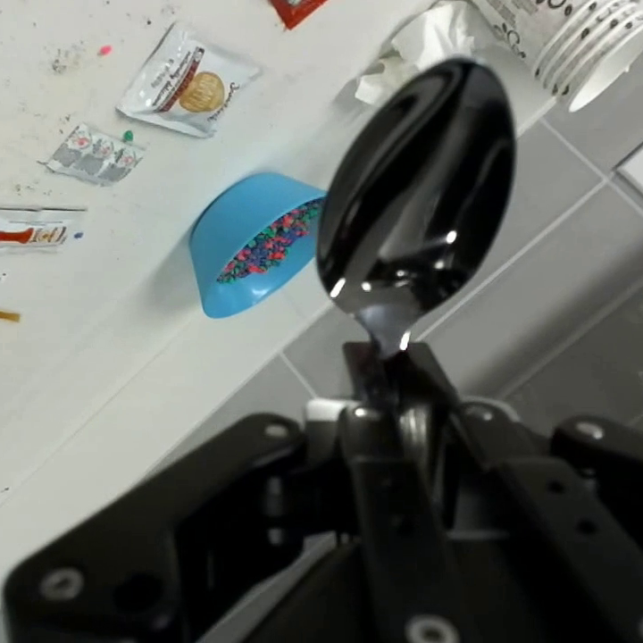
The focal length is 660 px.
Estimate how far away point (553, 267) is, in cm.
72.0
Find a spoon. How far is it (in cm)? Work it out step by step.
Position in the image: (424, 175)
Edges: (330, 298), (508, 102)
Size in pixels = √((508 − 330)² + (298 − 102)²) = 265 px
Physical size ≈ 6.0 cm
Depth = focal length × physical size ÷ size in pixels = 660 × 6.0 ÷ 265 = 14.9 cm
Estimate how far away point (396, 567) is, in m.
0.078
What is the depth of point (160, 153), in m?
0.499
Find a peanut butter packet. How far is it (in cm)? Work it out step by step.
Position in the image: (194, 74)
Edges: (164, 126), (215, 46)
Size in pixels = √((215 − 164)² + (126 − 46)²) = 95 px
Physical size ≈ 6.5 cm
Depth = focal length × physical size ÷ size in pixels = 660 × 6.5 ÷ 95 = 45.2 cm
